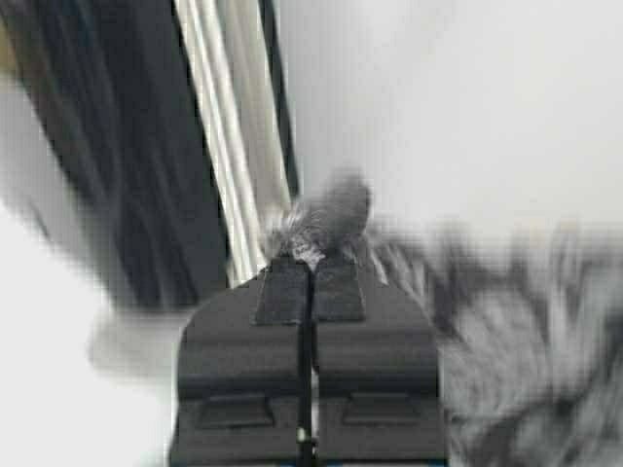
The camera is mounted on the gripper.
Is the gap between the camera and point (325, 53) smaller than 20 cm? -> No
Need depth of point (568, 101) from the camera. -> 26.0 cm
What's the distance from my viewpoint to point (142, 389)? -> 54.0 cm
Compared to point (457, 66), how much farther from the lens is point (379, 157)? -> 6.8 cm
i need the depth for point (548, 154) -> 28.0 cm
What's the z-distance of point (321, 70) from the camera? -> 36.5 cm
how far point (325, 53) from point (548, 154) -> 14.3 cm
